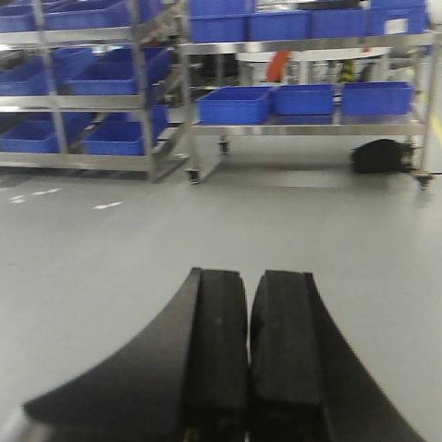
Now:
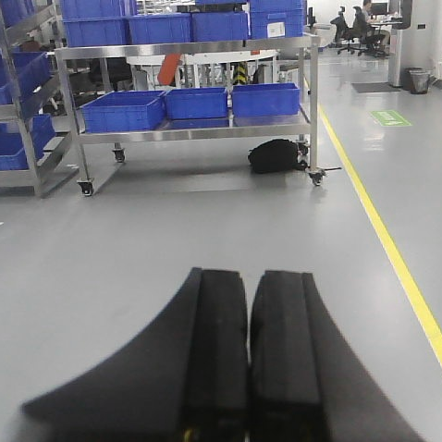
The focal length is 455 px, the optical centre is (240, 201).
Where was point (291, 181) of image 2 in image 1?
[394, 183]
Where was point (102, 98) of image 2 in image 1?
[215, 92]
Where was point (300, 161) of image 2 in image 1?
[404, 163]
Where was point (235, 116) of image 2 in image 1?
[342, 114]
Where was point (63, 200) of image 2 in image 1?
[172, 186]
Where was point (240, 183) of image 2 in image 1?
[341, 182]
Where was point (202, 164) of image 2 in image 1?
[303, 160]
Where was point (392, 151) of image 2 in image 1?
out of view
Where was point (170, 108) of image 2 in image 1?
[278, 104]
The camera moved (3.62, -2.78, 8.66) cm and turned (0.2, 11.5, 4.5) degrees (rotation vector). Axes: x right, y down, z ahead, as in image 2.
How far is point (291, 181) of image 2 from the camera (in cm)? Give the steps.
In image 1: (394, 183)
Lens distortion: small
Without the rotation = (394, 183) rotated by (-0.2, -11.5, -4.5) degrees = (296, 177)
Disparity in x = 296 − 291 = 5 px, too small to triangulate
Depth ≈ 286.2 cm
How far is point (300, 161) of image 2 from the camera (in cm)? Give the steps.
In image 1: (404, 163)
Lens distortion: small
Without the rotation = (404, 163) rotated by (-0.2, -11.5, -4.5) degrees = (303, 158)
Disparity in x = 303 − 300 = 3 px, too small to triangulate
Depth ≈ 310.2 cm
